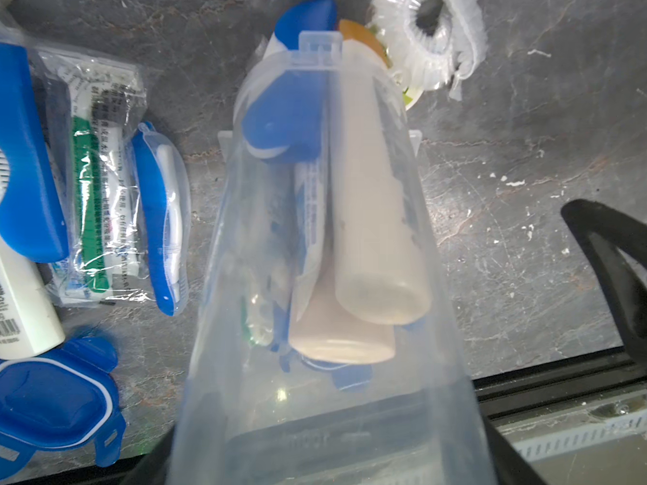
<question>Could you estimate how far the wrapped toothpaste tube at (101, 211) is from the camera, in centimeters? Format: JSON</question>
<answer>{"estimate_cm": 16.3}</answer>
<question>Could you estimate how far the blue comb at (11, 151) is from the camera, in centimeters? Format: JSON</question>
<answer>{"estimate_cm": 14.3}</answer>
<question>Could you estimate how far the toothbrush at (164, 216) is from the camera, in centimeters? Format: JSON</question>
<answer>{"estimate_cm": 17.8}</answer>
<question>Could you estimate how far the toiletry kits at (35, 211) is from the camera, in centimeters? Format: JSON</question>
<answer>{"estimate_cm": 15.6}</answer>
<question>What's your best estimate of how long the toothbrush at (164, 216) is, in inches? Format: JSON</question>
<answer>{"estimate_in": 4.1}</answer>
